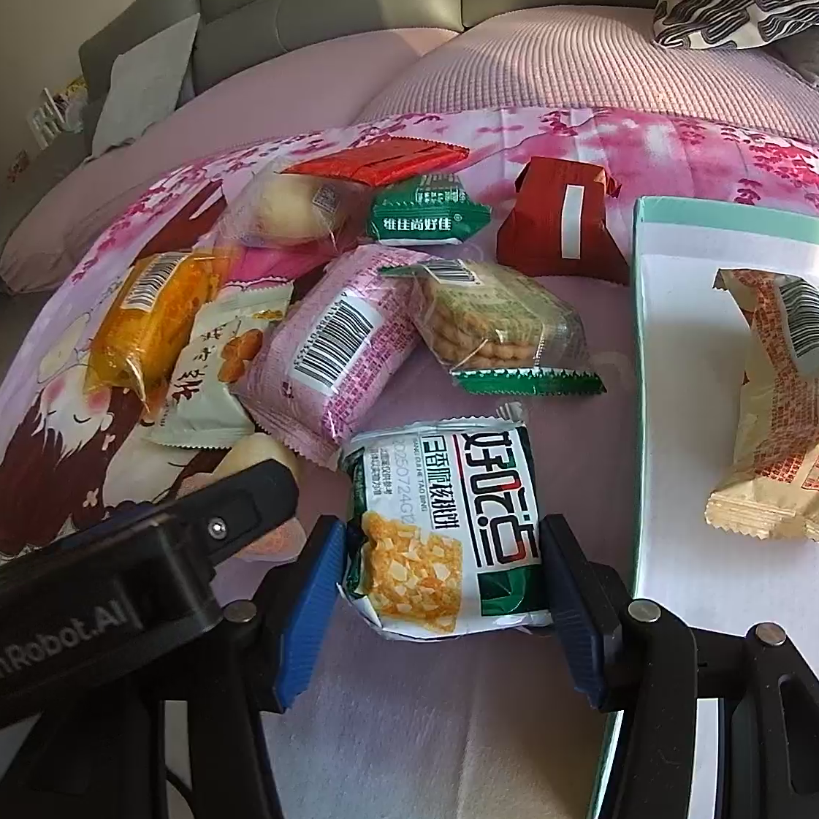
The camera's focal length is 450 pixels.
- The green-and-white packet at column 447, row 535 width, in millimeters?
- About 48 mm, judging by the image.
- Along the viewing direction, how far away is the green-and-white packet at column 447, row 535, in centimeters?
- Its depth is about 11.2 cm.
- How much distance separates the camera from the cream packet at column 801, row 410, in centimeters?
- The camera is 9.3 cm from the cream packet at column 801, row 410.
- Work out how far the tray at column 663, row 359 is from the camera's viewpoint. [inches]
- 6.1 in.
